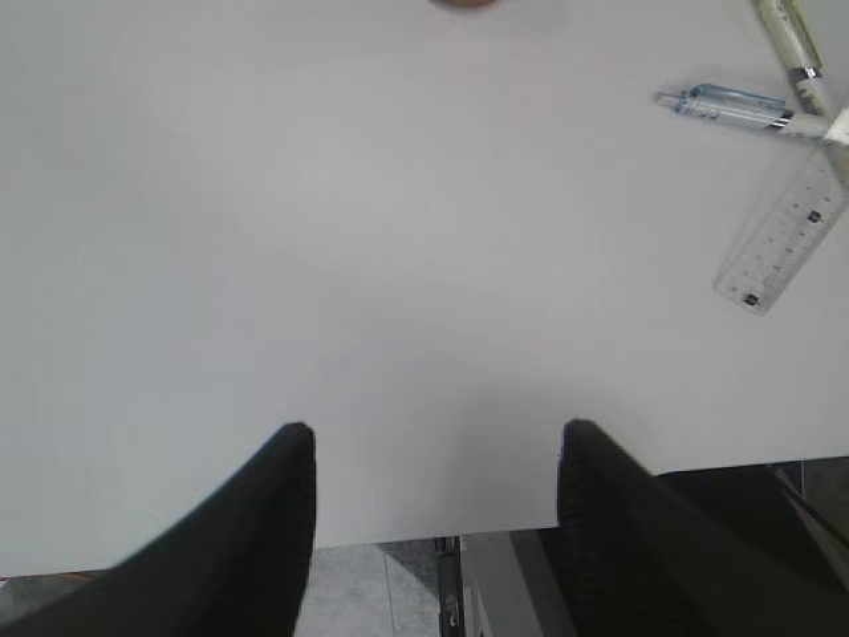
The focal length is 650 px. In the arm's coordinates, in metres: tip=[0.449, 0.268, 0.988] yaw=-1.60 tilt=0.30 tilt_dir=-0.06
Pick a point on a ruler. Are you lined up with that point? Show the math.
Ruler: at (759, 272)
Going straight down, the gripper lands at: (426, 328)
Gap right in the picture ≈ 0.172 m
Gap up in the picture ≈ 0.032 m
Picture right, in the arm's axes = (cos(yaw), sin(yaw)) = (cos(-1.60), sin(-1.60)) = (-0.029, -1.000)
Picture up, in the arm's axes = (-sin(yaw), cos(yaw)) = (1.000, -0.029)
Move = gap right × picture right + gap up × picture up = 0.172 × (-0.029, -1.000) + 0.032 × (1.000, -0.029) = (0.027, -0.173) m
Target = tip + move = (0.449, 0.268) + (0.027, -0.173) = (0.476, 0.095) m
Distance to move = √(0.027² + (-0.173)²) = 0.175 m
Lined up (within 0.02 m)? 0.175 ≥ 0.02, so no
